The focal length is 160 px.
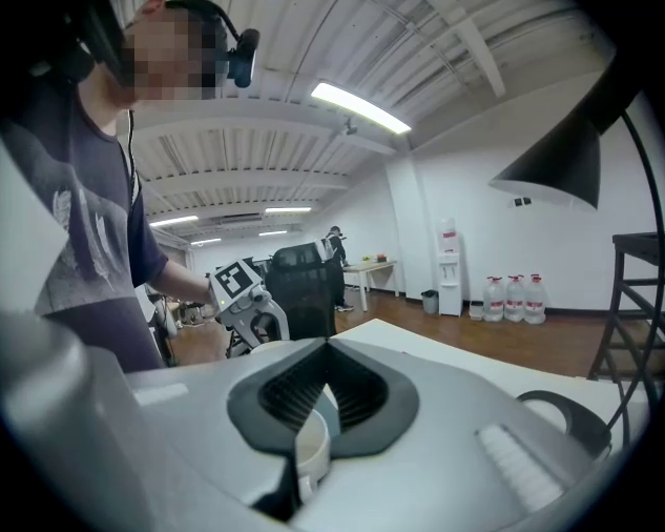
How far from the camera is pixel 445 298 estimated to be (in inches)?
74.65

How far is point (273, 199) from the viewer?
4.390 meters

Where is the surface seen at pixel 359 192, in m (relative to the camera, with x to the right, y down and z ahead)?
(0.639, -1.694, 3.473)

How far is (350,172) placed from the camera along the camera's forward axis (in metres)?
3.567

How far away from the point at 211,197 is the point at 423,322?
525.1 centimetres

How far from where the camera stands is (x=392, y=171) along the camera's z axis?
8.004ft

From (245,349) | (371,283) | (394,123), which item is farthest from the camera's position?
(371,283)

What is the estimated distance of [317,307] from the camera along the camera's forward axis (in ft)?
3.145

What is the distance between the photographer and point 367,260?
11.444 ft

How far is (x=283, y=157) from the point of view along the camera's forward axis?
8.393 ft

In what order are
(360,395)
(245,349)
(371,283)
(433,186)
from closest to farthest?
(360,395) < (245,349) < (433,186) < (371,283)

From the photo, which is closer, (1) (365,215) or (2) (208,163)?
(2) (208,163)

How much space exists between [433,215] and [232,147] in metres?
3.393

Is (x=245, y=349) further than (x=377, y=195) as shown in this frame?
No

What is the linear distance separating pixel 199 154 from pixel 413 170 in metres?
3.514

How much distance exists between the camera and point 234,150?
205.9 centimetres

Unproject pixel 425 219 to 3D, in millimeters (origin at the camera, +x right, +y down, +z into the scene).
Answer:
(1431, -709, 2187)

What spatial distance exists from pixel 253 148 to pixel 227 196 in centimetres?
204.0

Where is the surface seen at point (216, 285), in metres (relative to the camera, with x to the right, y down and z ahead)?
(-0.191, 0.033, 0.228)

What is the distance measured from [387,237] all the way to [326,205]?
8.107 feet

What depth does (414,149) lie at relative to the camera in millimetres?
2090

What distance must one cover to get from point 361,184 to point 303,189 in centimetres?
171.8

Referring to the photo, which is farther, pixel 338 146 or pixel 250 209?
pixel 250 209
